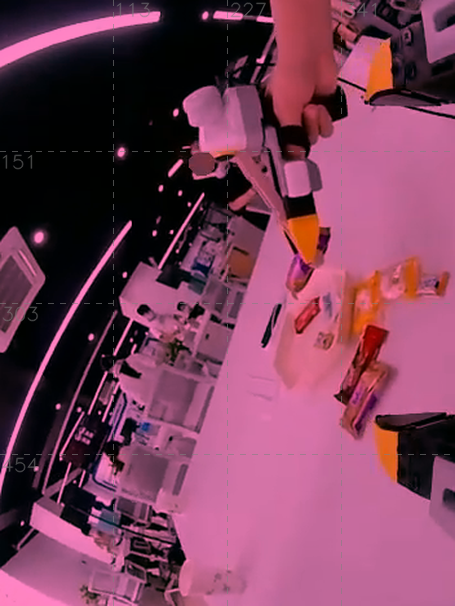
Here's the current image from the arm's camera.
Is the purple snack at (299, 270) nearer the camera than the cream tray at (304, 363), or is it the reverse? The purple snack
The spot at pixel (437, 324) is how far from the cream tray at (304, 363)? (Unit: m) 0.253 m
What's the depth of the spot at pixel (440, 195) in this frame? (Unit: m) 0.231 m
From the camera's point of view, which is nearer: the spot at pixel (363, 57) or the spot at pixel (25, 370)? The spot at pixel (363, 57)
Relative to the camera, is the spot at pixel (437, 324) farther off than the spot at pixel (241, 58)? No
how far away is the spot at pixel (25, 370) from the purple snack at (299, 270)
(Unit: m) 3.983 m
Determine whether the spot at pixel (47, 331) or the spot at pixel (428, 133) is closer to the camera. The spot at pixel (428, 133)
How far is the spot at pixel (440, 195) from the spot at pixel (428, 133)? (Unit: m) 0.136 m
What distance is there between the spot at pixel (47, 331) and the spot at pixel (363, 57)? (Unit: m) 4.251 m
